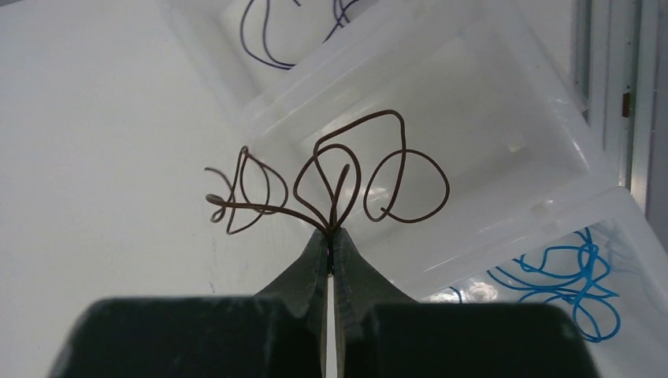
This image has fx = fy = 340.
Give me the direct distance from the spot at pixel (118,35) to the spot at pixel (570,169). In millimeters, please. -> 369
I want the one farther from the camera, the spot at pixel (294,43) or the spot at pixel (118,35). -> spot at pixel (118,35)
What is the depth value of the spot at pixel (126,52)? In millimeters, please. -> 309
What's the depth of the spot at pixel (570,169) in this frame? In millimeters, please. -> 162
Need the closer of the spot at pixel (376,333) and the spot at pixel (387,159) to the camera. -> spot at pixel (376,333)
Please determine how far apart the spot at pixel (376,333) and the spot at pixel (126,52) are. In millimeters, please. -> 368
